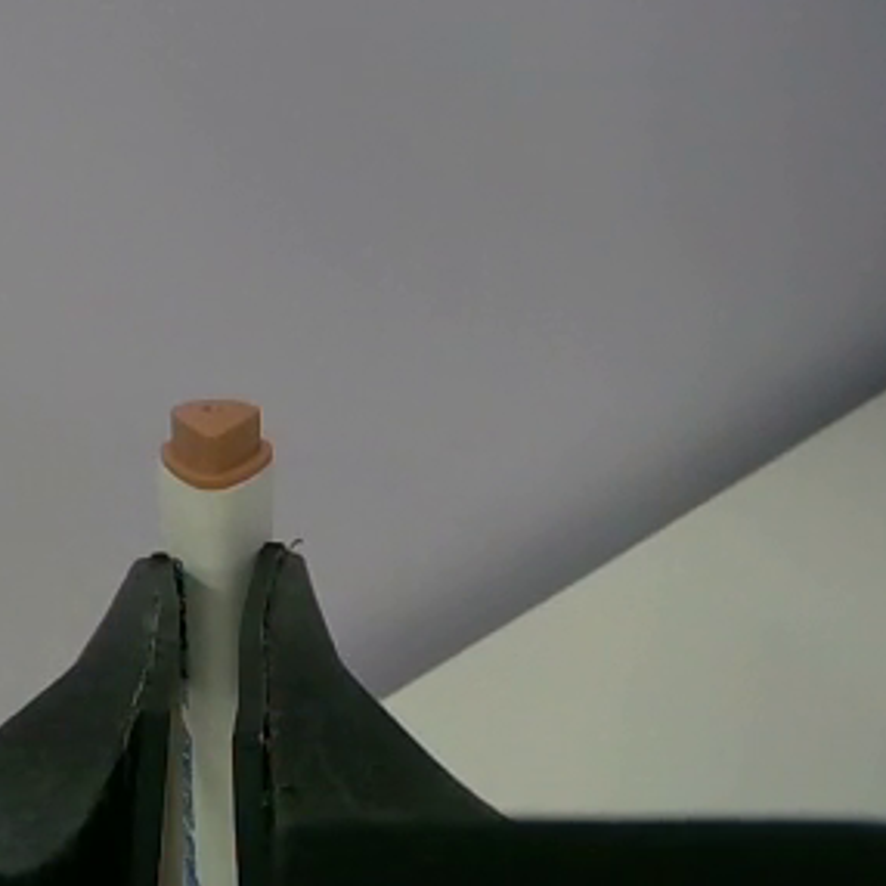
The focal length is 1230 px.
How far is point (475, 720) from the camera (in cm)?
40.7
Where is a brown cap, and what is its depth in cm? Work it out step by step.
Position in the image: (218, 447)
Edges: (165, 444), (267, 444)
Apparent span = 267 - 165 = 102 px
True span ~ 1.2 cm
Distance = focal length * true span / apparent span = 1230 * 1.2 / 102 = 14.5 cm
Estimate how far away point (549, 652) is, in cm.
41.7
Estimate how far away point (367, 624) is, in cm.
44.8
